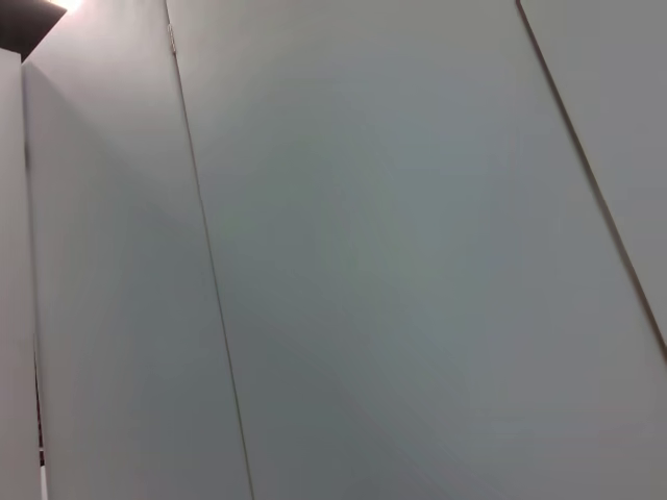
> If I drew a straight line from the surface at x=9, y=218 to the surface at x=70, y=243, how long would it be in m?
0.136 meters.
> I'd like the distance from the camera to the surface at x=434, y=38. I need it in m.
0.540 meters.
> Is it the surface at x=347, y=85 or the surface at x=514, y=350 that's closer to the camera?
The surface at x=514, y=350.
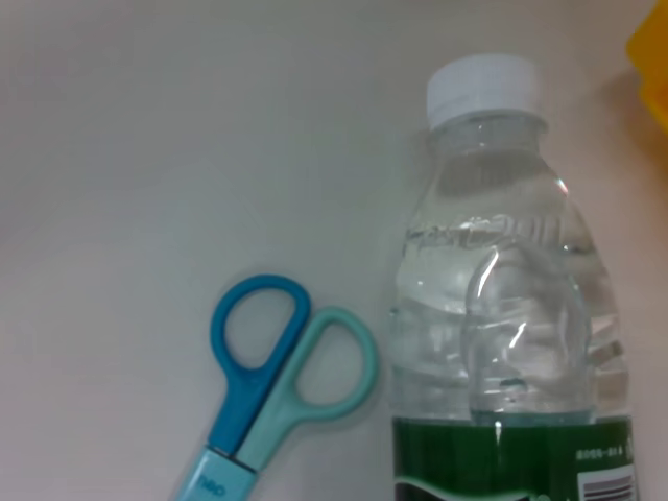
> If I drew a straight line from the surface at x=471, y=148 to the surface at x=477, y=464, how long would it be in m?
0.088 meters.
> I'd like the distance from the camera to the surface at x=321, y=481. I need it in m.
0.186 meters.
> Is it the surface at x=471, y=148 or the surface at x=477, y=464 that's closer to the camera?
The surface at x=477, y=464.
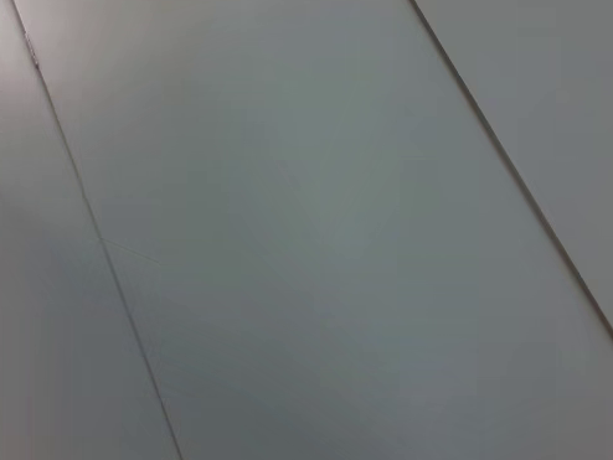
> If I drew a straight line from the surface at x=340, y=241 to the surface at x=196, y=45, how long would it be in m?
0.230 meters.
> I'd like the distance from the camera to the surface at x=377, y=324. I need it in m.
0.555 meters.
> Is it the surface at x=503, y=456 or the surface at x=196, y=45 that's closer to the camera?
The surface at x=503, y=456.
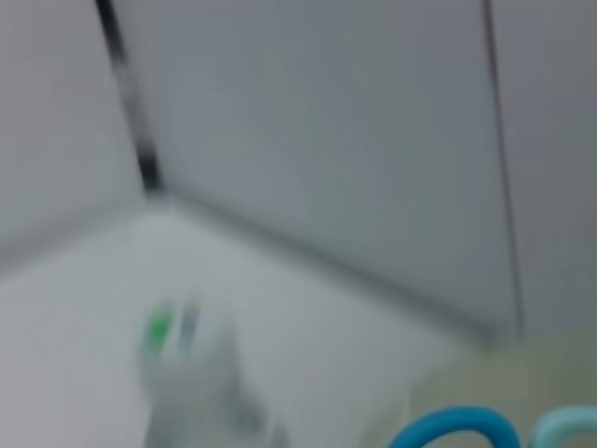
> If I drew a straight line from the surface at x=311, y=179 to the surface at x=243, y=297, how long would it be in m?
0.102 meters.
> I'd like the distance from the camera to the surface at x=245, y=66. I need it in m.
0.782 meters.
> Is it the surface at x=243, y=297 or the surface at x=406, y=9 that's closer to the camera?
The surface at x=406, y=9.
